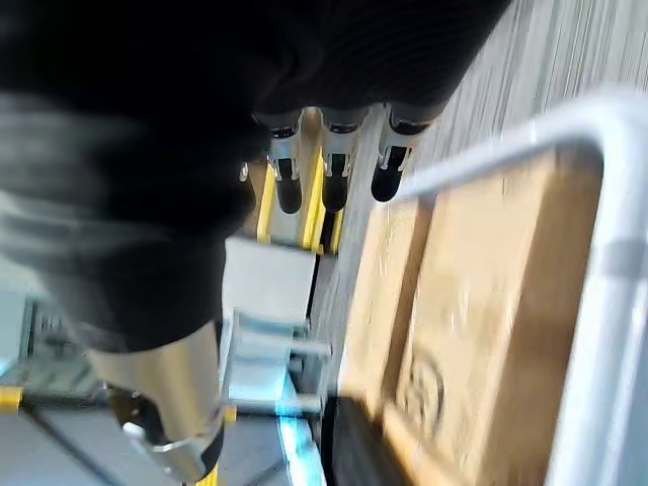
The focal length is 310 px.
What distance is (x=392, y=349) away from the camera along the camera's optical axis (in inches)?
16.30

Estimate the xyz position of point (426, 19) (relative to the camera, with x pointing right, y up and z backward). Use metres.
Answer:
(0.020, 0.041, -0.054)

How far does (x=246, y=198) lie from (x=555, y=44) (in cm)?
106.0

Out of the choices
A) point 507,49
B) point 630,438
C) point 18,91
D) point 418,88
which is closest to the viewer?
point 18,91

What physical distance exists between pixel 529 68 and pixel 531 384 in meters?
0.93

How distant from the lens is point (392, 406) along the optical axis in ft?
1.30

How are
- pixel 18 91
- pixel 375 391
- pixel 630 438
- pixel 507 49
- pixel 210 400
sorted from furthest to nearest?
pixel 507 49
pixel 375 391
pixel 630 438
pixel 210 400
pixel 18 91

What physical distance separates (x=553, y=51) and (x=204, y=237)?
1.07 meters

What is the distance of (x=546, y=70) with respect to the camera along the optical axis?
769 millimetres

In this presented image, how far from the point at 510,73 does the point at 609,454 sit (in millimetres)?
1064

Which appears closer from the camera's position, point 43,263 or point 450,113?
point 43,263

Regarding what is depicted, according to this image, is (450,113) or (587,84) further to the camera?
(450,113)

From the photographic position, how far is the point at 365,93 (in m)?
0.07

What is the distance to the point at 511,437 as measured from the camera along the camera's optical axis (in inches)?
10.01

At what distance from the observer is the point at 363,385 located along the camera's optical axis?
0.46 meters

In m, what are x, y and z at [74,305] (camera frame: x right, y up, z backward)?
(-0.048, -0.010, -0.062)

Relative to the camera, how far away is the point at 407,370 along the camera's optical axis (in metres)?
0.39

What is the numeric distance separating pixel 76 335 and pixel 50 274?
2.1 cm

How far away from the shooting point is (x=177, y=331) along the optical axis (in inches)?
2.84

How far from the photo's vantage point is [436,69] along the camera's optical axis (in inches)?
2.59

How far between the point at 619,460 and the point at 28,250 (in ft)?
0.81

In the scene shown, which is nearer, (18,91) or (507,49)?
(18,91)

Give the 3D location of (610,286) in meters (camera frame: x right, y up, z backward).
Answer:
(0.164, -0.017, -0.166)
